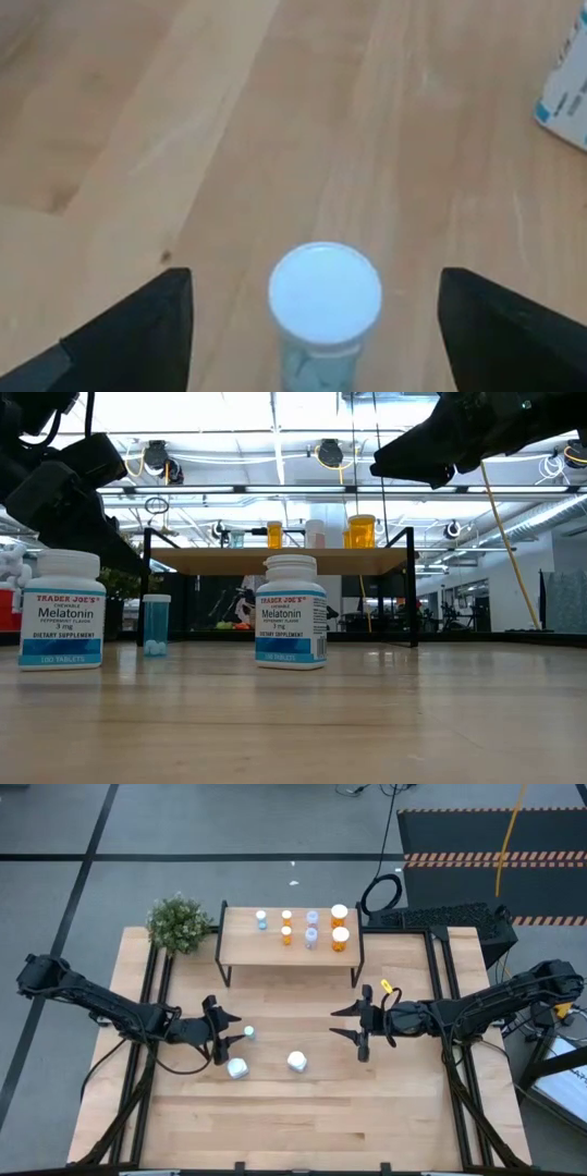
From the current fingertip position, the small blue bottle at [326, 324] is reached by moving 0.00 m to the right, 0.02 m down and 0.02 m forward.
